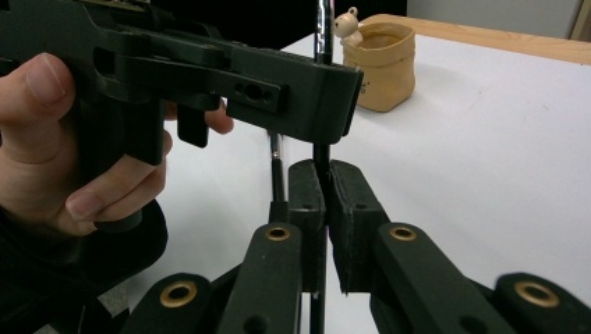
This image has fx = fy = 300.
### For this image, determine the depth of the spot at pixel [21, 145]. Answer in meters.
0.131 meters

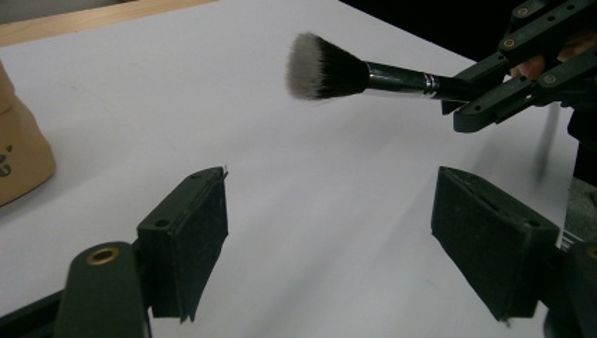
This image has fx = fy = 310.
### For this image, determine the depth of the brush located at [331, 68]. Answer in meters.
0.114 meters

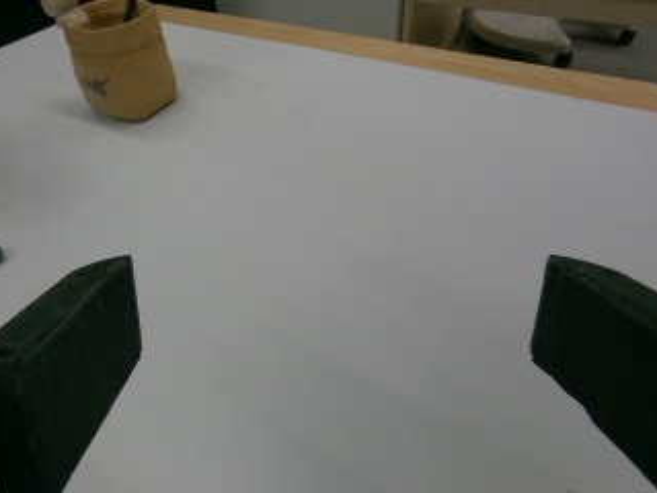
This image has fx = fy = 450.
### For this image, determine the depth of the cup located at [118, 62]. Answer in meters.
0.333 meters

